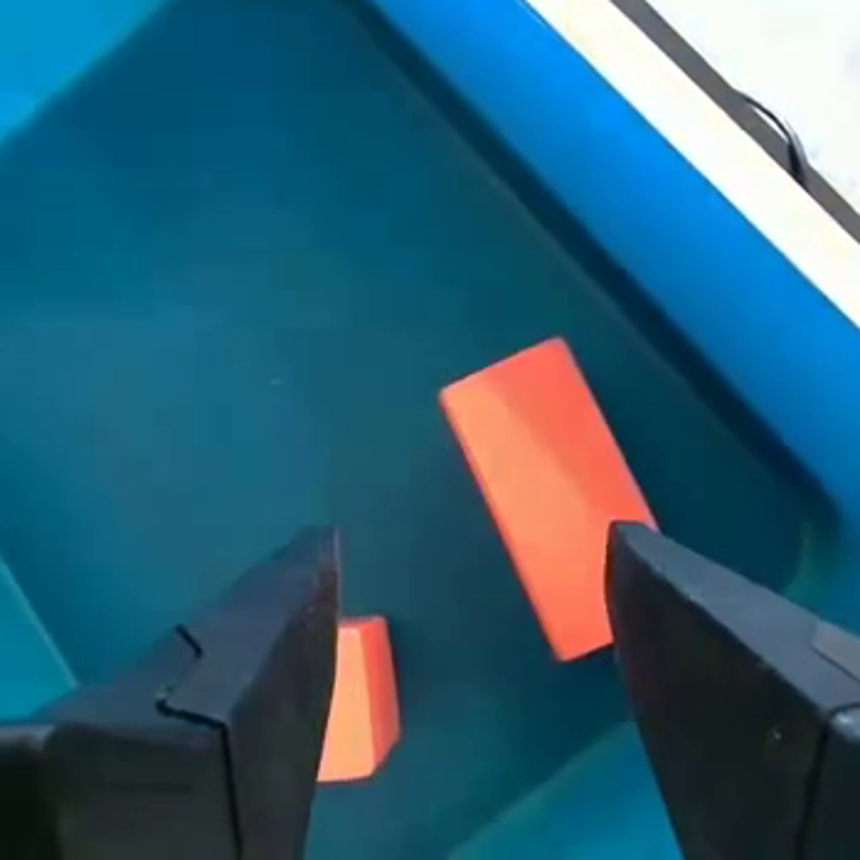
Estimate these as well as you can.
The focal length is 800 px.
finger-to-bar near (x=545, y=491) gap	5.8 cm.
